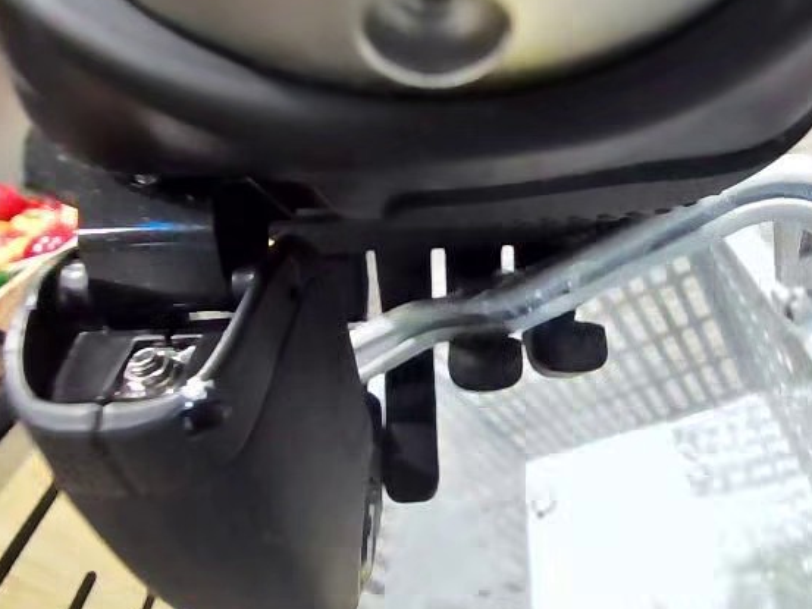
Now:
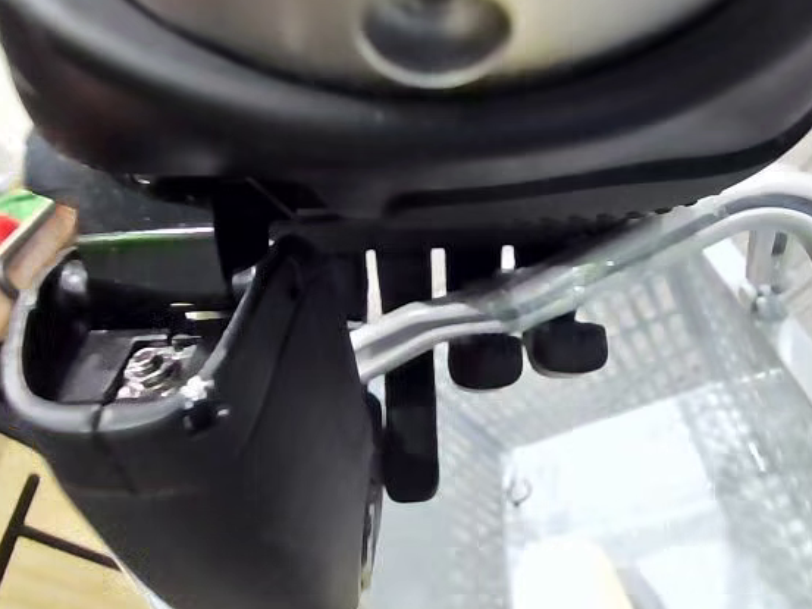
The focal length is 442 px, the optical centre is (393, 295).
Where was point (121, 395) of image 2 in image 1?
on the gripper
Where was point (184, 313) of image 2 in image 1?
moved
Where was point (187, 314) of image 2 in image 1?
moved
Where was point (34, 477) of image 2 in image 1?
hidden
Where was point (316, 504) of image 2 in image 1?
on the gripper
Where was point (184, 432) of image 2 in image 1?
on the gripper
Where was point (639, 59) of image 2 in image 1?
on the gripper
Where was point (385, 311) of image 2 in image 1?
moved
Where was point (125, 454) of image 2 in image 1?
on the gripper
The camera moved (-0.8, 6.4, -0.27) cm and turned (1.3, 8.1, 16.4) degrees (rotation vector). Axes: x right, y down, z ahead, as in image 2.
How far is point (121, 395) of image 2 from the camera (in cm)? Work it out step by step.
In image 1: it moves with the camera, so can't triangulate
Depth: about 4.7 cm
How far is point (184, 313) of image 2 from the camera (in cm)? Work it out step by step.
In image 1: it moved, so can't triangulate
Depth: about 5.7 cm
